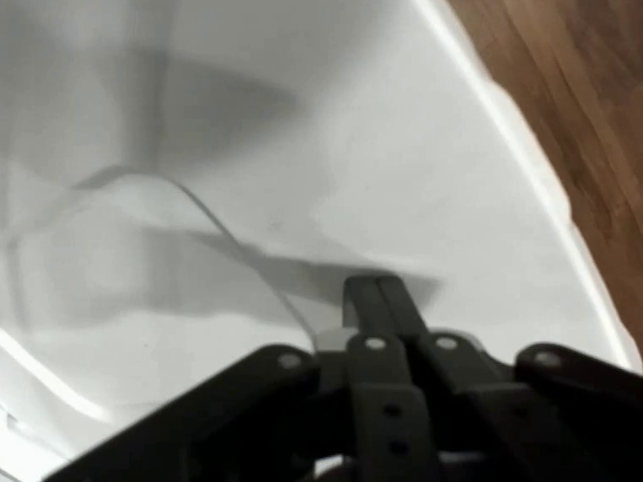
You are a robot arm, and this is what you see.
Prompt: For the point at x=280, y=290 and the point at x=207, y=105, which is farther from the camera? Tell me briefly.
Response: The point at x=280, y=290, by depth.

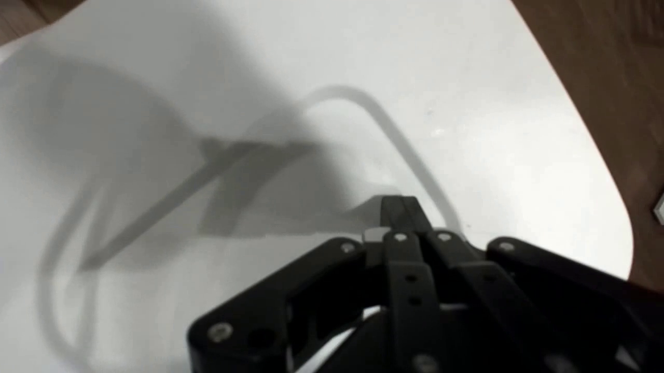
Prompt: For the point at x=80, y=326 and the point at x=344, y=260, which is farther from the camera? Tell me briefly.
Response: The point at x=80, y=326, by depth.

